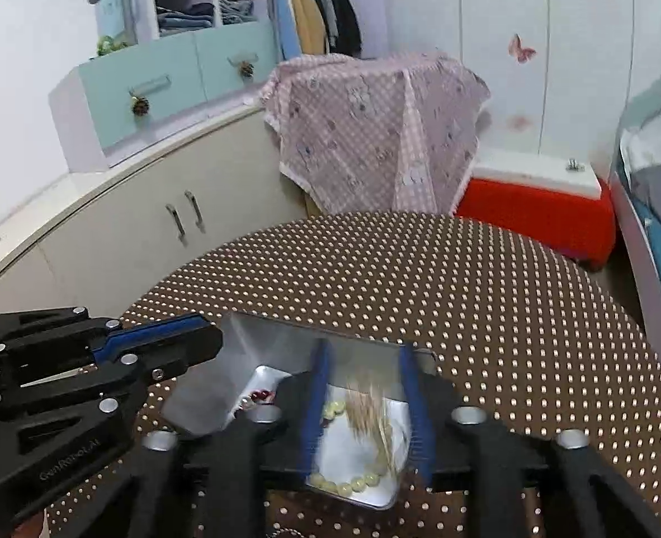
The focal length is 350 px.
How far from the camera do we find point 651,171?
826mm

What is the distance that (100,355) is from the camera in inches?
4.73

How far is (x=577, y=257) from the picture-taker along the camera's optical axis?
1167mm

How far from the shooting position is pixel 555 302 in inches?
10.65

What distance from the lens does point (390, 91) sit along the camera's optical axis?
847 millimetres

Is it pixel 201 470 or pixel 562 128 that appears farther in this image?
pixel 562 128

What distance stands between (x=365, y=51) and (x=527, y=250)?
140.8 cm

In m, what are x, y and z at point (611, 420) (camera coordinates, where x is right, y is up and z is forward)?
(0.199, -0.112, 0.170)

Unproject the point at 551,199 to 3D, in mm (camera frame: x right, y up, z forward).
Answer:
(830, 266, 1100)

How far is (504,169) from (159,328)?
1.38 meters

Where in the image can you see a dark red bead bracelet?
(260, 394)

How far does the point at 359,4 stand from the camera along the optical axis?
1220 millimetres

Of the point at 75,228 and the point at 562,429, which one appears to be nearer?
the point at 562,429

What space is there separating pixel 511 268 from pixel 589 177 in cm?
120.8

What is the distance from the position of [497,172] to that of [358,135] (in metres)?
0.63

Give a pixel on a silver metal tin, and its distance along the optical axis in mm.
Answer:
(263,347), 250 mm

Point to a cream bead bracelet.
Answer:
(347, 488)

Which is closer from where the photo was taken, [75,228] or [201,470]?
[201,470]

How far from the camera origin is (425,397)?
0.09 meters

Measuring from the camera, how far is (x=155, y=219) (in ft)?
2.55
